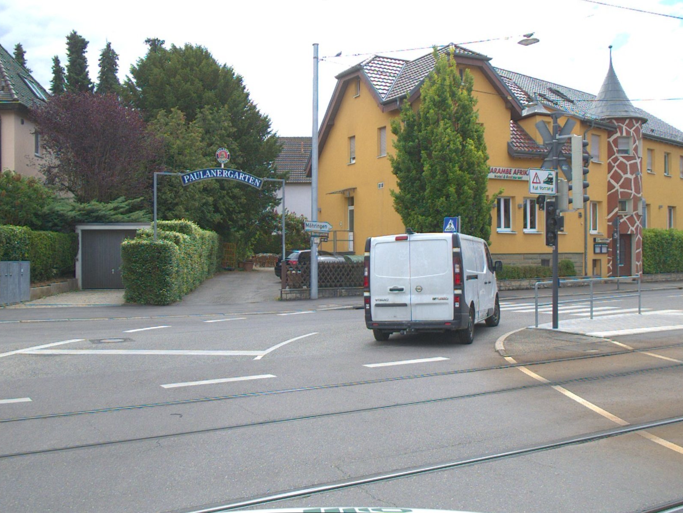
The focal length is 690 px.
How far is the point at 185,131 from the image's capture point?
33667 mm

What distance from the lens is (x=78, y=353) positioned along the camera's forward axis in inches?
455

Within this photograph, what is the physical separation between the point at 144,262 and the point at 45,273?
4793 millimetres

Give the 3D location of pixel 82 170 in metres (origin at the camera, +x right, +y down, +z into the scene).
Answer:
(-11.10, -3.50, 29.24)

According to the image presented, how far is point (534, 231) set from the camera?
33.2 meters

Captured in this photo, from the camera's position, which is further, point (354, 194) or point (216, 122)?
point (216, 122)

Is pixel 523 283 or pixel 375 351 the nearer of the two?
pixel 375 351

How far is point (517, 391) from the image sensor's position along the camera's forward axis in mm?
7917

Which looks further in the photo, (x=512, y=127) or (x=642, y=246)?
(x=642, y=246)

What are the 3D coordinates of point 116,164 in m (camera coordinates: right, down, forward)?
(-9.37, -3.63, 28.44)

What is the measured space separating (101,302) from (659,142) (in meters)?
36.5

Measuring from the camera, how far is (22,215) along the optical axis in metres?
22.8

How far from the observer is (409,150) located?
2833cm

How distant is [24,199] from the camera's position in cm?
2297

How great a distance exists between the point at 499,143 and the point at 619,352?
71.6 feet

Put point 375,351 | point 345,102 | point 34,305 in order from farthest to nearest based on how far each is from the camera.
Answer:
point 345,102 → point 34,305 → point 375,351

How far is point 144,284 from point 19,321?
4600mm

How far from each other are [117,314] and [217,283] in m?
11.8

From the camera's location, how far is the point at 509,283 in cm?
3046

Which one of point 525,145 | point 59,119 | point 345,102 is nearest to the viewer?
point 59,119

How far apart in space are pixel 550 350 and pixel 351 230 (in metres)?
23.7

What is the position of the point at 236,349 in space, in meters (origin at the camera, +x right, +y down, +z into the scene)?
(-1.84, 1.54, 11.99)

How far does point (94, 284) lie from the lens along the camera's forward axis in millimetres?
26265
